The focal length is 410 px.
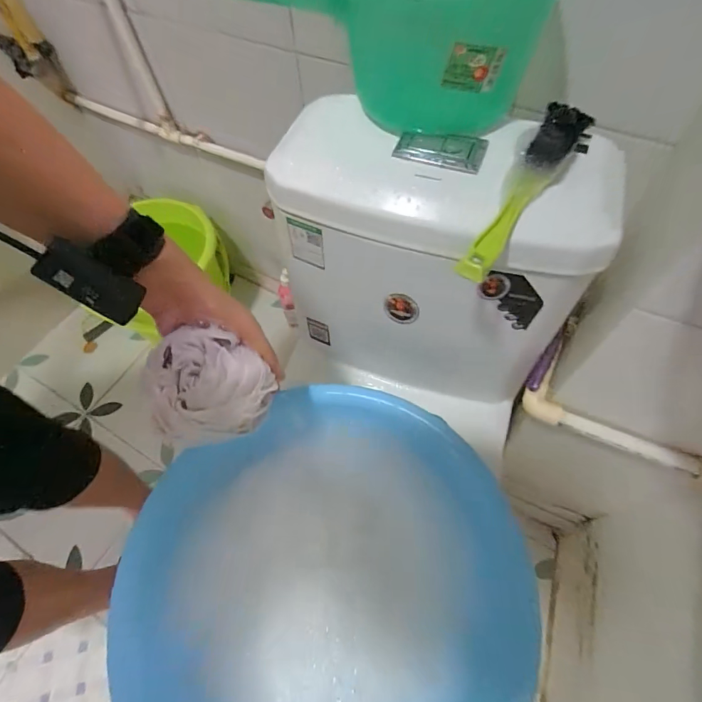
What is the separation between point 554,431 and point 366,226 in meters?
0.383

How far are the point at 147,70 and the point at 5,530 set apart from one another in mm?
1037

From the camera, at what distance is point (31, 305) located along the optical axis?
3.844ft

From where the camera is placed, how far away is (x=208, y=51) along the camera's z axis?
693mm

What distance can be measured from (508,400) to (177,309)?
19.07 inches

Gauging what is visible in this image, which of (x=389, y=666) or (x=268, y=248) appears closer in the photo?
(x=389, y=666)

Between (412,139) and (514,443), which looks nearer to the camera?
(412,139)

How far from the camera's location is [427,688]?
0.381 meters

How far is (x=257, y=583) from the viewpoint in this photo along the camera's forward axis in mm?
431

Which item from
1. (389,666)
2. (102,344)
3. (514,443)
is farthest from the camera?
(102,344)

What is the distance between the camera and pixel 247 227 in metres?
1.020

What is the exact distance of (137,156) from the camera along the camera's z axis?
1019 millimetres

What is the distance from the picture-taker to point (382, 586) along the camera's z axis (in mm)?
425

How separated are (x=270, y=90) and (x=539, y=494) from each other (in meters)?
0.870

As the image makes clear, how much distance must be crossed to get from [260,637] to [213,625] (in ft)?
0.160

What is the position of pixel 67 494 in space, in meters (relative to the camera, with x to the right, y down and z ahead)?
(-0.419, 0.213, 0.600)

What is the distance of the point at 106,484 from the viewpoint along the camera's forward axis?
2.456ft

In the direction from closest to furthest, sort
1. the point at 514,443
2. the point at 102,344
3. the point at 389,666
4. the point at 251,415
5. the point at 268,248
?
the point at 251,415, the point at 389,666, the point at 514,443, the point at 268,248, the point at 102,344

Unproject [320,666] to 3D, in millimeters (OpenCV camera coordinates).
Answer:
(-30, 308, 395)

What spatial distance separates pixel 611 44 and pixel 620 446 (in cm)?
52.2

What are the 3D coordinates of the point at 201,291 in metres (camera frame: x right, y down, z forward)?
(-0.133, -0.053, 0.360)

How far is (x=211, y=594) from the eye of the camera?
41.9 cm

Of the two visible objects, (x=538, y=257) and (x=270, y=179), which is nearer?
(x=538, y=257)
